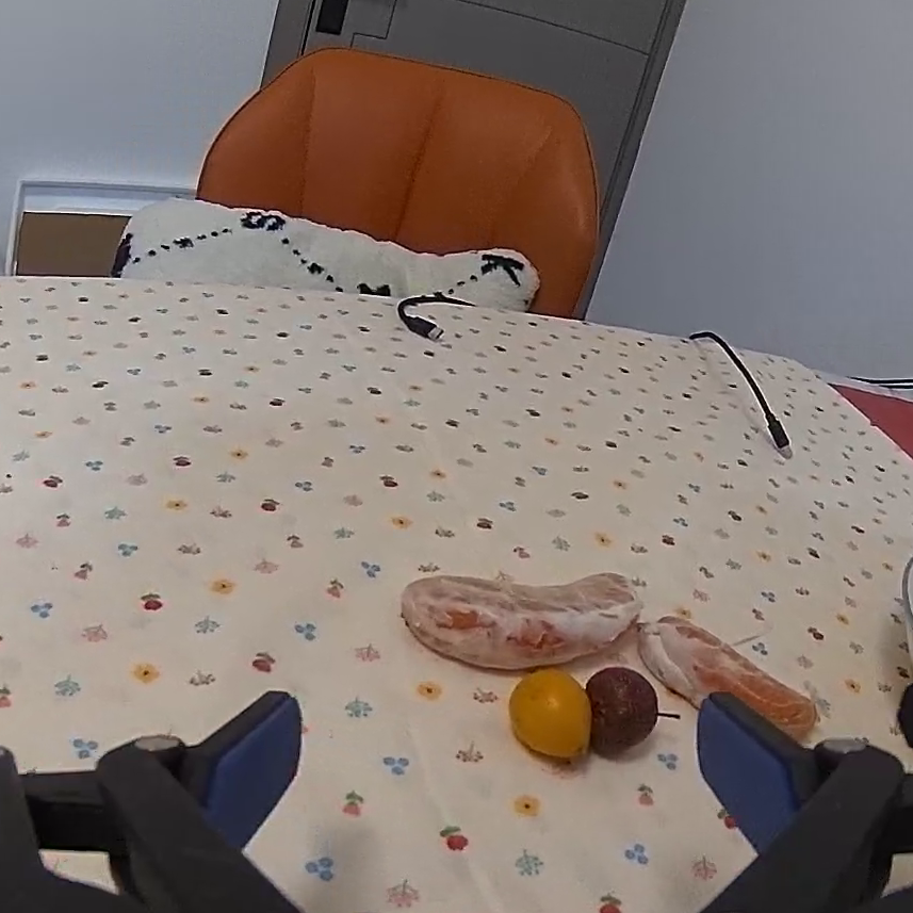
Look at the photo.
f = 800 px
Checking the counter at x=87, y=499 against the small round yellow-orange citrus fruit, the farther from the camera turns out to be the counter.
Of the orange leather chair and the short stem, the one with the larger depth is the orange leather chair.
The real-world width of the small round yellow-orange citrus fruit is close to 2.4cm.
